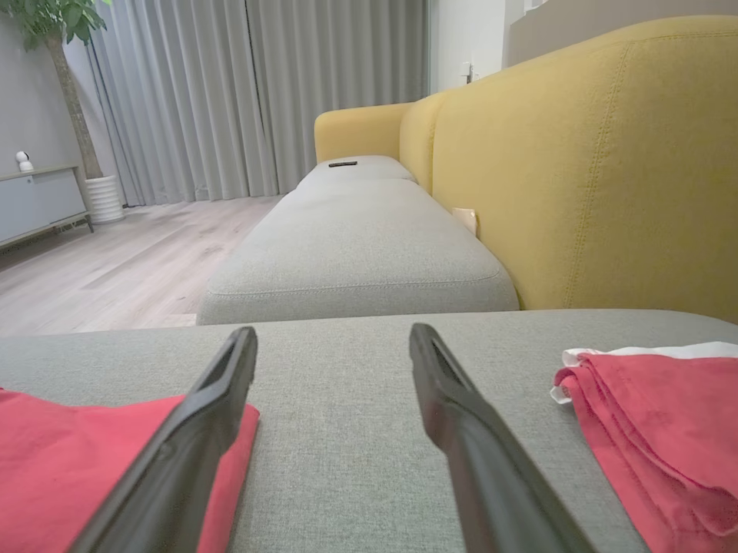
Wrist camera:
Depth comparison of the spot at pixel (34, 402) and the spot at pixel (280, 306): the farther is the spot at pixel (280, 306).
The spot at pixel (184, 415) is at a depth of 0.07 m.
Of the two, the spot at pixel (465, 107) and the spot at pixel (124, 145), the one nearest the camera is the spot at pixel (465, 107).
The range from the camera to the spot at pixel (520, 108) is 0.73 m.
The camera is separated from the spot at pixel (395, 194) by 1.19 m.
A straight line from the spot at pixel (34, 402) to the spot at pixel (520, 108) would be 0.80 m long.
